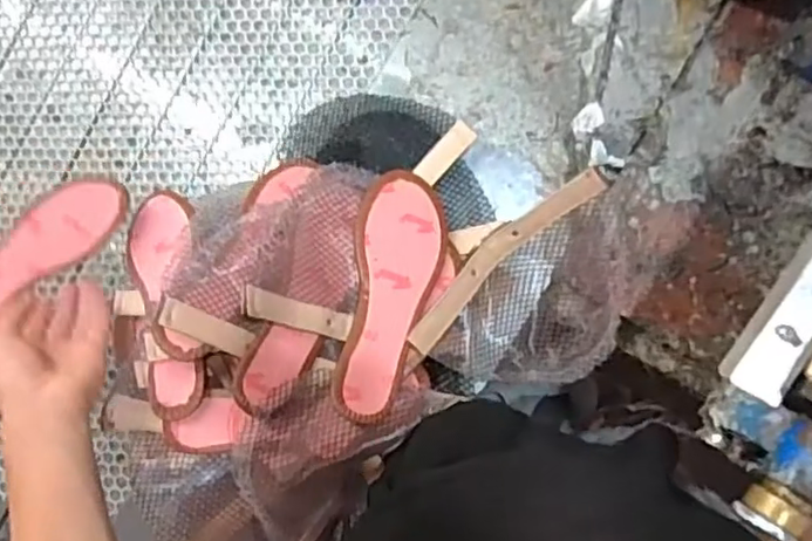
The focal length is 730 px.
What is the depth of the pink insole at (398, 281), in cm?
63.9
